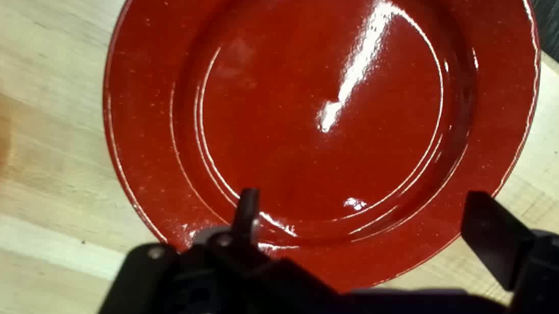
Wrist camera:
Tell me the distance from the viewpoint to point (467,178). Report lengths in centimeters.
About 23.9 centimeters.
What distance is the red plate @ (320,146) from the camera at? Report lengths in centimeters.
About 23.9 centimeters.
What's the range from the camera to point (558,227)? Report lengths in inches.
About 11.5 inches.
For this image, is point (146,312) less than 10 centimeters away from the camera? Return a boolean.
True
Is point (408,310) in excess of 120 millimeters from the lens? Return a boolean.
False
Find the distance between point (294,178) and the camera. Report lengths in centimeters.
About 24.6 centimeters.
